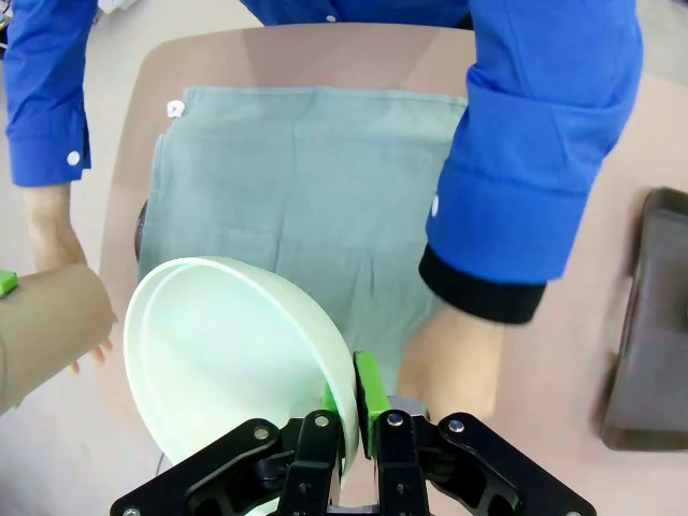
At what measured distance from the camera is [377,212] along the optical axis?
40.2cm

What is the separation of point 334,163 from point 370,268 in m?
0.118

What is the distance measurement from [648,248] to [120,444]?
2.102 m

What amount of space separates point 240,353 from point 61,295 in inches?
9.98

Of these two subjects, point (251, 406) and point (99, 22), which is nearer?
point (251, 406)

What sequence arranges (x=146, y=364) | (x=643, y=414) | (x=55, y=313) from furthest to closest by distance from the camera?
(x=643, y=414) > (x=55, y=313) > (x=146, y=364)

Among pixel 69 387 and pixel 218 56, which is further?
pixel 69 387

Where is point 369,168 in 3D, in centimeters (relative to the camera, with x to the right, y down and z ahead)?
(2.1, -10.4, 40.0)

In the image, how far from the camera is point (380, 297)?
1.326ft

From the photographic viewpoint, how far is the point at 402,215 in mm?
395

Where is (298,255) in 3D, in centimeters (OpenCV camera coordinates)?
(-5.5, -1.3, 42.5)

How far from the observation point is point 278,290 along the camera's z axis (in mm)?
126

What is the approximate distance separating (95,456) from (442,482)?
7.515ft

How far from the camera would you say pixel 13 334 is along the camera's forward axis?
0.772 ft

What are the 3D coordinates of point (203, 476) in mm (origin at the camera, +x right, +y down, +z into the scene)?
(-36, 52, 83)

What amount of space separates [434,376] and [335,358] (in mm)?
156

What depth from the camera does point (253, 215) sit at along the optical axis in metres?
0.439

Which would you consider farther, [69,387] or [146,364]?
[69,387]

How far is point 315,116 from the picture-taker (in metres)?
0.421

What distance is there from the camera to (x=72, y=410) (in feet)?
5.440

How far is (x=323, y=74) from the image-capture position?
1.396ft

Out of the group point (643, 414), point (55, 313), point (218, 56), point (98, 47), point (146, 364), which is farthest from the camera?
point (98, 47)

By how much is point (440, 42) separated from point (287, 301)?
40.0cm
